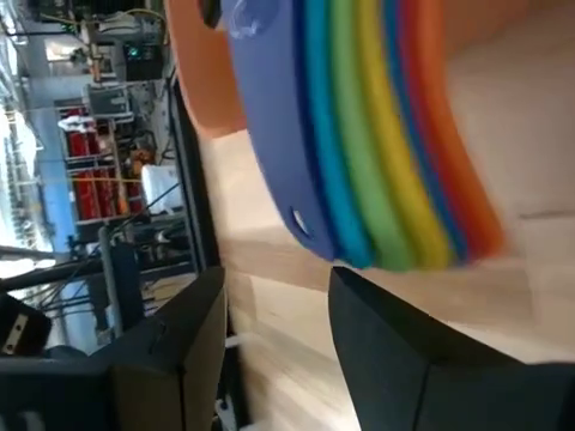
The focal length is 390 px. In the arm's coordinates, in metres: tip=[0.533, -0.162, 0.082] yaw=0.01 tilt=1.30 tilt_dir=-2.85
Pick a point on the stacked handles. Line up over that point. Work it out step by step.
Stacked handles: pixel (351, 244)
Spot straight below the gripper: (496, 237)
Gap right in the image ≈ 0.009 m (as if seen from straight overhead; perspective puts the point's pixel left of the landing spot)
Gap up in the image ≈ 0.019 m
Image right, in the arm's axes = (cos(yaw), sin(yaw)) = (cos(0.01), sin(0.01)) = (1.000, 0.010)
Image up, in the arm's axes = (-sin(yaw), cos(yaw)) = (-0.010, 1.000)
Move = gap right × image right + gap up × image up = 0.009 × (1.000, 0.010) + 0.019 × (-0.010, 1.000) = (0.009, 0.019) m
New position = tip + move = (0.533, -0.162) + (0.009, 0.019) = (0.542, -0.143) m
Length of the move = √(0.009² + 0.019²) = 0.021 m
Lined up to begin with (within 0.02 m)? 0.021 ≥ 0.02, so no
